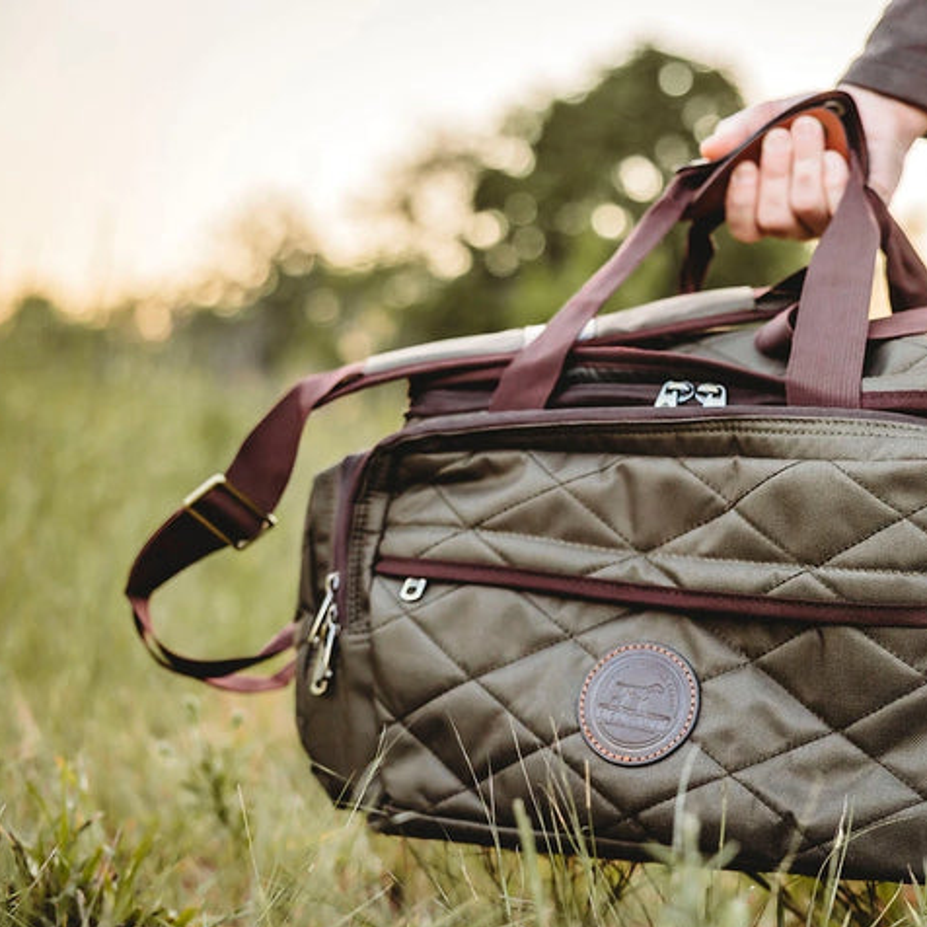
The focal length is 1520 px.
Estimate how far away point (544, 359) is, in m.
0.781
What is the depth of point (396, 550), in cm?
78.9
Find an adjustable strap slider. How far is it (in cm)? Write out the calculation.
Position in the image: (228, 513)
Endpoints: (193, 491), (261, 532)
Size in the image = sqrt((261 - 193)^2 + (532 - 491)^2) = 79 px
Physical size: about 4.4 cm
Depth = focal length * physical size / size in the image = 1520 * 4.4 / 79 = 84.7 cm
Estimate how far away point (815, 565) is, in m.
0.695
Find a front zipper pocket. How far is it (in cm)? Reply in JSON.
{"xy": [680, 622], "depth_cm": 71.8}
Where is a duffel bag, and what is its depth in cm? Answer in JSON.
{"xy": [742, 577], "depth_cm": 70.4}
